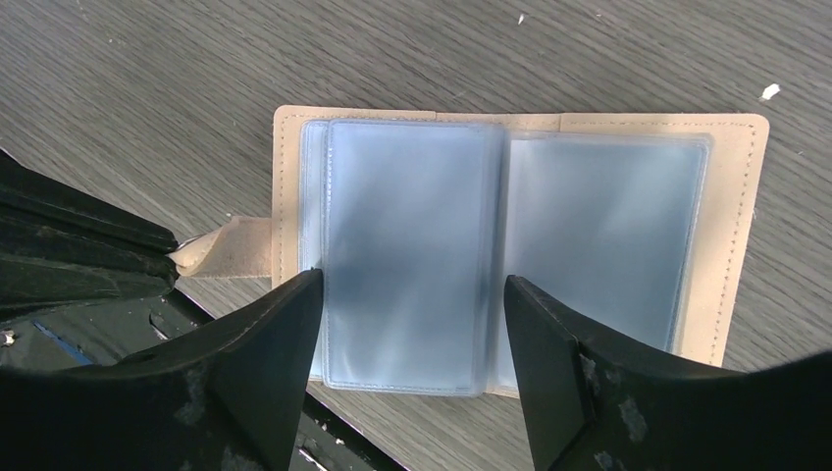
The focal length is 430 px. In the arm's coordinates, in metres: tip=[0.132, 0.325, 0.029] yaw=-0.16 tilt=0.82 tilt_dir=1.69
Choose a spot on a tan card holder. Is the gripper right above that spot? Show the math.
Tan card holder: at (240, 254)
Where the gripper would land: (409, 285)
Gap right in the image ≈ -0.045 m
Gap up in the image ≈ 0.013 m
Image right, in the arm's axes = (cos(yaw), sin(yaw)) = (cos(-0.16), sin(-0.16)) = (0.987, -0.159)
Image up, in the arm's axes = (-sin(yaw), cos(yaw)) = (0.159, 0.987)
Move = gap right · image right + gap up · image up = -0.045 · (0.987, -0.159) + 0.013 · (0.159, 0.987) = (-0.042, 0.020) m
New position = tip + move = (0.132, 0.325) + (-0.042, 0.020) = (0.090, 0.345) m
Distance to move = √((-0.042)² + 0.020²) = 0.047 m
Lined up (within 0.02 m)? 0.047 ≥ 0.02, so no
